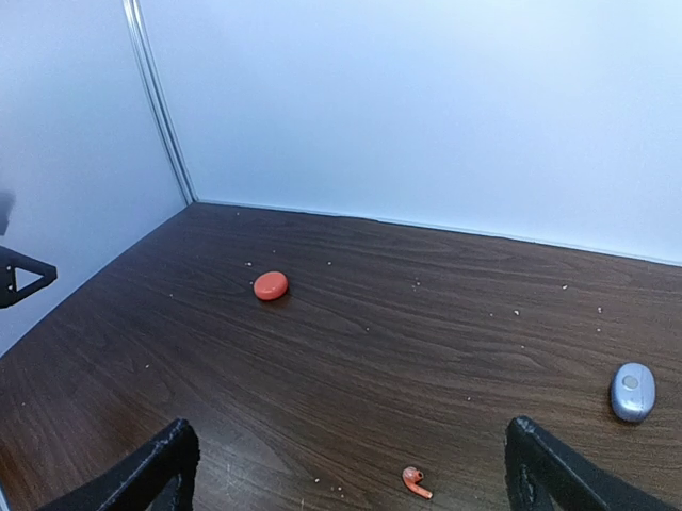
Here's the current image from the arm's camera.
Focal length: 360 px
Now find how far the spot at (618, 77) is from the spot at (294, 188). Report lengths in centimetres. Around 61 cm, point to point.
For this photo, is the spot at (618, 77) or the spot at (162, 80) closer to the camera? The spot at (618, 77) is closest.
Which one is more in the foreground, the spot at (384, 146) or the spot at (476, 355)? The spot at (476, 355), I think.
What's farther from the viewpoint: the spot at (294, 188) or the spot at (345, 261)? It's the spot at (294, 188).
Tell me the distance from the viewpoint to the spot at (292, 283). Report lengths in centimetres. Looks like 52 cm.
